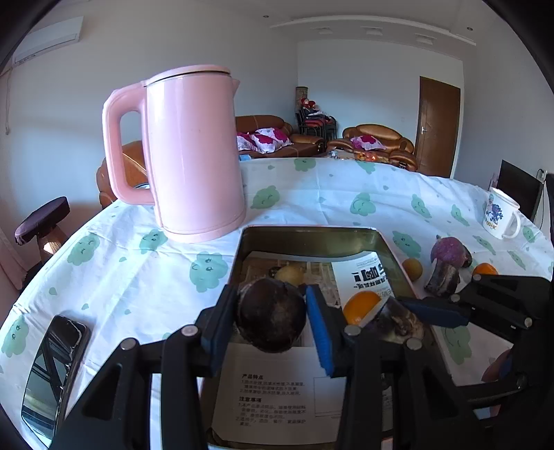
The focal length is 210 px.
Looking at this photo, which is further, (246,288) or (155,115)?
(155,115)

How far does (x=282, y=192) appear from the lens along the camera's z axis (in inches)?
14.82

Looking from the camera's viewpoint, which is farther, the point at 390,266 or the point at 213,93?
the point at 213,93

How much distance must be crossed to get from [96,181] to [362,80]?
4569 millimetres

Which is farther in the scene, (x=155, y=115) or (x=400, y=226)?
(x=400, y=226)

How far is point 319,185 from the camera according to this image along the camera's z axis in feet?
1.243

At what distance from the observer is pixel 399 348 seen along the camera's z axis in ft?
0.216

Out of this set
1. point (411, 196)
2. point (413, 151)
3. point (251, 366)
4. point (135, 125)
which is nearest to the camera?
point (251, 366)

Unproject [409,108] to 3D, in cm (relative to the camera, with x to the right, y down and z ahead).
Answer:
(263.9, -244.7, 283.6)

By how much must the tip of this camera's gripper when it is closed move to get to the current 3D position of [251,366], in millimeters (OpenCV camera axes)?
(-14, 62, 6)

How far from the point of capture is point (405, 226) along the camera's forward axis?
0.996ft

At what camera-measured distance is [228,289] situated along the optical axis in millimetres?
110

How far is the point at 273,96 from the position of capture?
3.301 metres

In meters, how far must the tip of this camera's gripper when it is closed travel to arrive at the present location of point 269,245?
0.109

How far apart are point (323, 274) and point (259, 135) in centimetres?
276.1

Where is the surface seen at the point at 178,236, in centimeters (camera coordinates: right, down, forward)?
(-12.9, -0.1, 27.5)

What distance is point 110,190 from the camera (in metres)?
1.322

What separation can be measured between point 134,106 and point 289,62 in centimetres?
468.0

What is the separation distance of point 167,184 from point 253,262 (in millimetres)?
148

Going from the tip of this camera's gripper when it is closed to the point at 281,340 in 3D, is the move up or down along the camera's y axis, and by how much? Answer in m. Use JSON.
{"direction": "down", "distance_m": 0.018}

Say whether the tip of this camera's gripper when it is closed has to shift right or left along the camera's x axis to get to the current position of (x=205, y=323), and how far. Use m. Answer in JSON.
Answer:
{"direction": "left", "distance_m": 0.028}

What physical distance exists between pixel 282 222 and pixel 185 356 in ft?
0.861

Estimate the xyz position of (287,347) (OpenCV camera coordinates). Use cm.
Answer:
(0.8, 5.8, 10.1)

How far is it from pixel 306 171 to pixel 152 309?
0.345 meters

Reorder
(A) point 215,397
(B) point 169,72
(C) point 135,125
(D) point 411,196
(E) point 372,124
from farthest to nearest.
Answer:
(E) point 372,124 > (C) point 135,125 > (D) point 411,196 > (B) point 169,72 > (A) point 215,397

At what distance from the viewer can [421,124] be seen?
287.5 centimetres

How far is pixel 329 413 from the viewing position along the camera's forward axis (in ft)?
0.337
